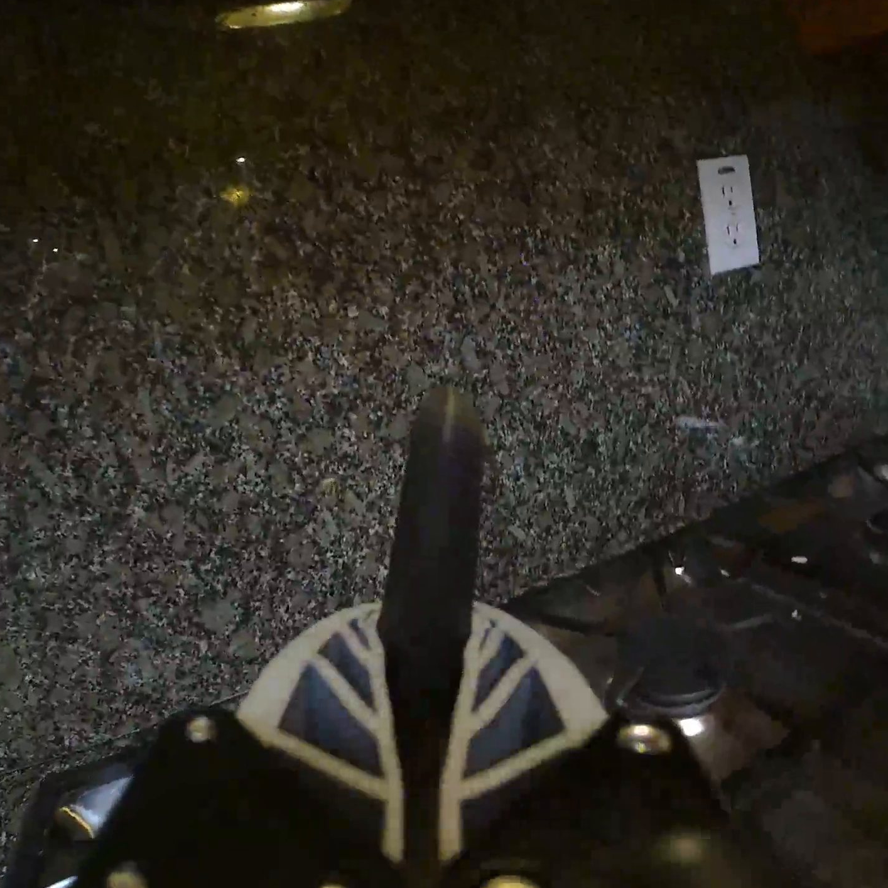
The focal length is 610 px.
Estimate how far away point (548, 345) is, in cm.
54.7
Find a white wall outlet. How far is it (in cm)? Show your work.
Position in the image: (722, 176)
Edges: (722, 157), (735, 269)
Size in pixels = √((735 − 722)² + (269 − 157)²) = 113 px
Physical size ≈ 11.2 cm
Distance = focal length × physical size / size in pixels = 610 × 11.2 / 113 = 60.5 cm
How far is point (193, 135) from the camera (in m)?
0.416
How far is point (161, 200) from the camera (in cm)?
41.8
